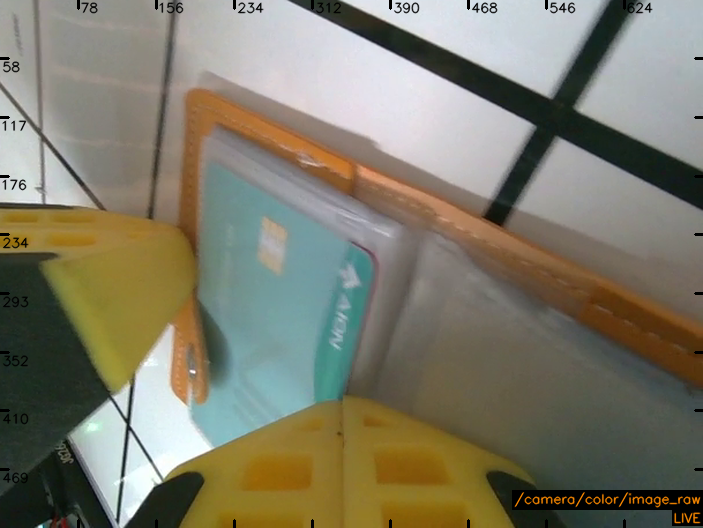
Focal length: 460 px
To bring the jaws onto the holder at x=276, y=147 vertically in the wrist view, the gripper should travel 0.050 m up.
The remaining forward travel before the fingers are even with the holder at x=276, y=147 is 0.029 m.
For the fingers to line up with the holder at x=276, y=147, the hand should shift 0.014 m left.
